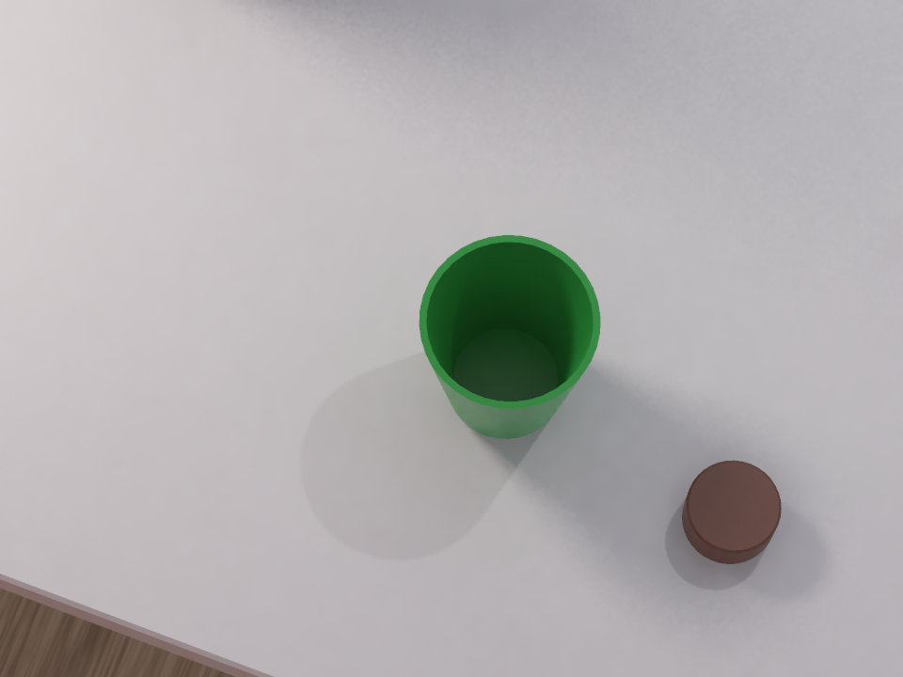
distance camera to the cylinder = 4 feet
